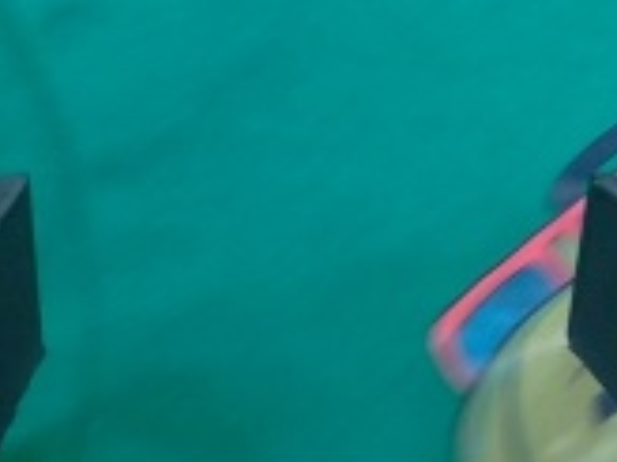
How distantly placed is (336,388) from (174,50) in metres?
0.074

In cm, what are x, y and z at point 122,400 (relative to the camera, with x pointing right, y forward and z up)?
(-3.0, 13.1, -2.7)

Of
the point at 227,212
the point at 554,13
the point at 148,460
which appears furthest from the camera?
the point at 554,13

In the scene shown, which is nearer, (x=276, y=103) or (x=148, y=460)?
(x=148, y=460)

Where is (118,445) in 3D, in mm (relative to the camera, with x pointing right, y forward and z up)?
(-30, 128, -33)

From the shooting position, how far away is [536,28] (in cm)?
17.6

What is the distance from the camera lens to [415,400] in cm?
13.8

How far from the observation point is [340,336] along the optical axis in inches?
5.52

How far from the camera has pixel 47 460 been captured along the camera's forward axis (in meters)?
0.123

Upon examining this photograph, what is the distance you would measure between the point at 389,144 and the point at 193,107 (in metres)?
0.038

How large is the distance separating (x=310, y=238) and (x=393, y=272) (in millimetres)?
16

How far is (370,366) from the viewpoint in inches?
5.47

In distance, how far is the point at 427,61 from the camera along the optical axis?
0.169 m

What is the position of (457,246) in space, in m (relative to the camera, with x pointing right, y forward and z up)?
(0.026, 0.151, -0.002)

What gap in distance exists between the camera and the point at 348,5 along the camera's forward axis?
17.2 cm

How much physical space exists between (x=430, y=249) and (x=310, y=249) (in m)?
0.022

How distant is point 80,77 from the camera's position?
0.154 meters

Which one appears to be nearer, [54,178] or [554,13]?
[54,178]

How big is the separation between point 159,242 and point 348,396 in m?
0.042

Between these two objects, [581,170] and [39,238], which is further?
[581,170]

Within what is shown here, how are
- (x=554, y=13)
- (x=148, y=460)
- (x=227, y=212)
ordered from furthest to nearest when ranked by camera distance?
(x=554, y=13) → (x=227, y=212) → (x=148, y=460)

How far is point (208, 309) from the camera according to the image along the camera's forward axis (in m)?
0.139

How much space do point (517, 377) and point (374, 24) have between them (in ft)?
0.252
